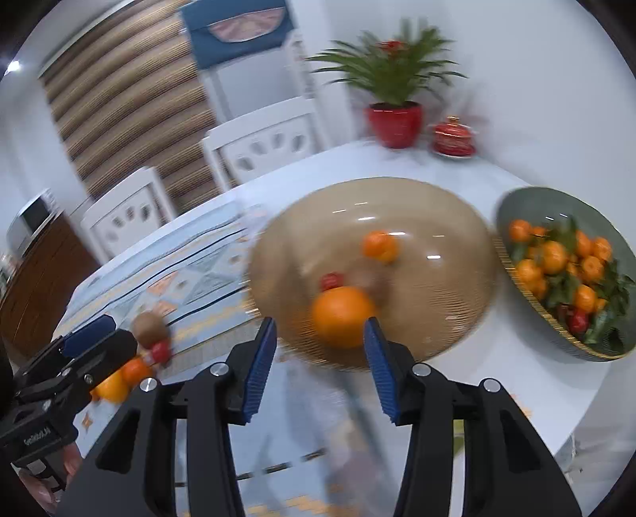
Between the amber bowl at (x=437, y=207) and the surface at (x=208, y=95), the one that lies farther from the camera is the surface at (x=208, y=95).
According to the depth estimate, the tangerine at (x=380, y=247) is 11.4 in from the camera.
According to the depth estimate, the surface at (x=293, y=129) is 26.4 in from the camera.
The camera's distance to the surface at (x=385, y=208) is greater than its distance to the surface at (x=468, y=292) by 4.3 in.
